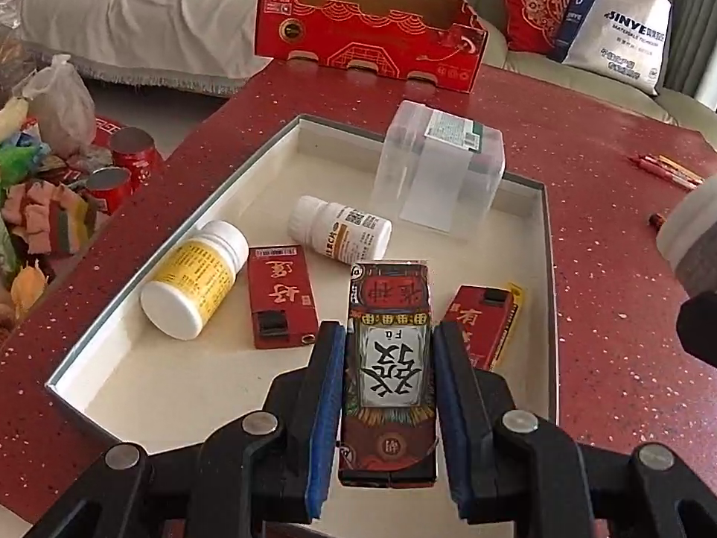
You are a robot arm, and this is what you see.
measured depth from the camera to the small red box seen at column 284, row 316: 0.22 m
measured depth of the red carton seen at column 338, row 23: 0.52 m
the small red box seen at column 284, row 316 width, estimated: 0.03 m
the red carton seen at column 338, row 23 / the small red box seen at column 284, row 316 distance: 0.42 m
